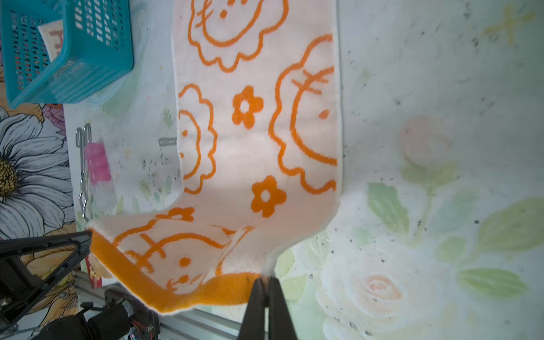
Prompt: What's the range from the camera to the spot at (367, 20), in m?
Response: 0.182 m

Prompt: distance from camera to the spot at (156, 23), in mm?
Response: 328 mm

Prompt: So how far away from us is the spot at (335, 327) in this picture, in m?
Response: 0.214 m

